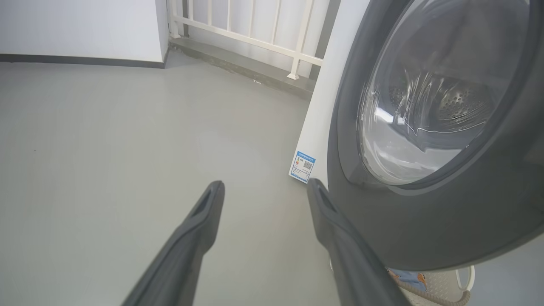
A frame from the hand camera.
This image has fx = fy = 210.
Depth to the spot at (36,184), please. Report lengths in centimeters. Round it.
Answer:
57
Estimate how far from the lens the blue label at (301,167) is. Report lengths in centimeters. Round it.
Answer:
70
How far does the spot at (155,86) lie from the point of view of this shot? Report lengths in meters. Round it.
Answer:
1.17
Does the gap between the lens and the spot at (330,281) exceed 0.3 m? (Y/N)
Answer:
Y
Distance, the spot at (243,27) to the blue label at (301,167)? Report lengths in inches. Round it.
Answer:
44
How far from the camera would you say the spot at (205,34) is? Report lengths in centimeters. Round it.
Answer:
160
